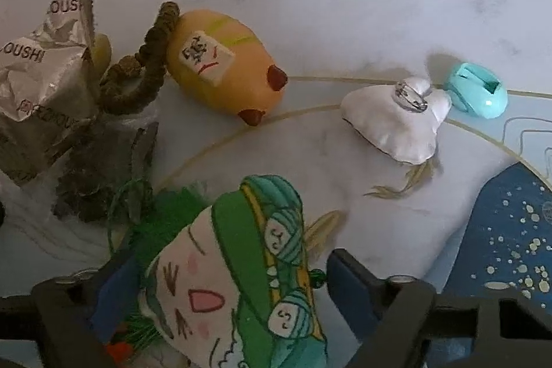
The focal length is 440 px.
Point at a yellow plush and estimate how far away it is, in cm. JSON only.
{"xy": [216, 58], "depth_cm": 21.0}
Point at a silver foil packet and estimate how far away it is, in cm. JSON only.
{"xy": [22, 100], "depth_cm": 18.2}
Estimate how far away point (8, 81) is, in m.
0.178
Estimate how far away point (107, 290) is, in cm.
10.2
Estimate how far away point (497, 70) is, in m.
0.239
